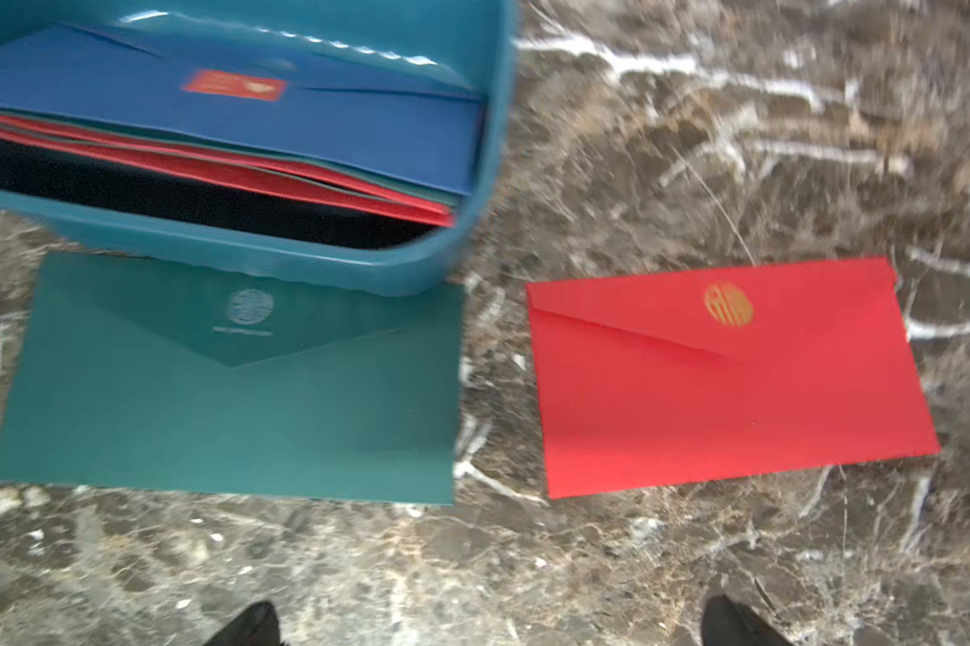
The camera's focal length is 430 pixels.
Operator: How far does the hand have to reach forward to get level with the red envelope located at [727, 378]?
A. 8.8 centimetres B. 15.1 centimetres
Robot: B
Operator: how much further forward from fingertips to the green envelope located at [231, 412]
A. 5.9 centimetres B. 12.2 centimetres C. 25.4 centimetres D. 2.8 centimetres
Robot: B
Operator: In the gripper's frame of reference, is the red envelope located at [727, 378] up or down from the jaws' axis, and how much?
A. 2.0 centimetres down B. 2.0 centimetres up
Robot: A
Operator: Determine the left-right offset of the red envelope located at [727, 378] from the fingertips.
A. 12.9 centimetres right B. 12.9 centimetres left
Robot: A
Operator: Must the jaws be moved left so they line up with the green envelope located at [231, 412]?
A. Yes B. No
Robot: A
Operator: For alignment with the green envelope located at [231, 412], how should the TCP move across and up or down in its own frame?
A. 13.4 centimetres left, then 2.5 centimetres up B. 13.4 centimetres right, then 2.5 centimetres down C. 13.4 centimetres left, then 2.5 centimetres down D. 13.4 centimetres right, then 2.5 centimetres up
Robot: C
